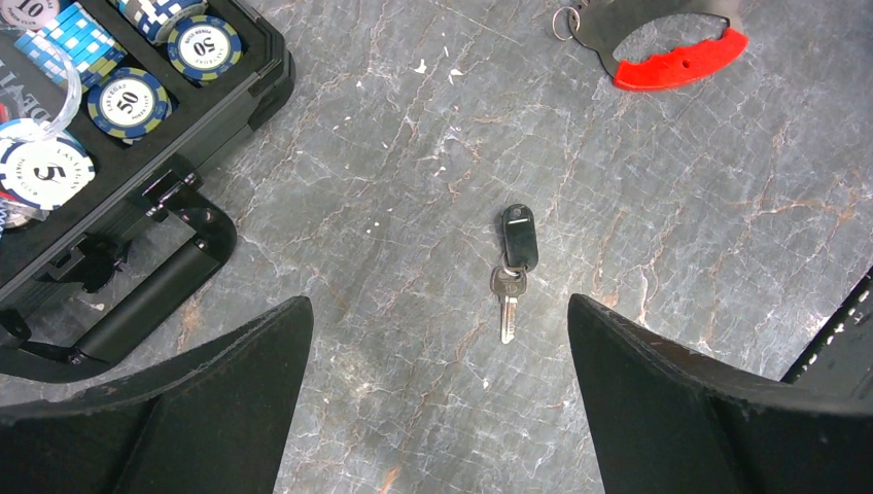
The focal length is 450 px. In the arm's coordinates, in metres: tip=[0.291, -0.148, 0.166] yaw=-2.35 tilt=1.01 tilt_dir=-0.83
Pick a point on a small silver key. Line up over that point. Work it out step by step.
Small silver key: at (508, 280)
Going straight down, the gripper lands at: (422, 303)
Gap right in the image ≈ 0.059 m
Gap up in the image ≈ 0.014 m
Image right, in the arm's axes = (cos(yaw), sin(yaw)) = (cos(-2.35), sin(-2.35)) = (-0.703, -0.711)
Image up, in the arm's axes = (-sin(yaw), cos(yaw)) = (0.711, -0.703)
Move = gap right · image right + gap up · image up = 0.059 · (-0.703, -0.711) + 0.014 · (0.711, -0.703) = (-0.032, -0.052) m
Goal = tip + move = (0.291, -0.148) + (-0.032, -0.052) = (0.259, -0.200) m
Length of the move = √((-0.032)² + (-0.052)²) = 0.061 m
Lined up to begin with (within 0.02 m)? 0.061 ≥ 0.02, so no
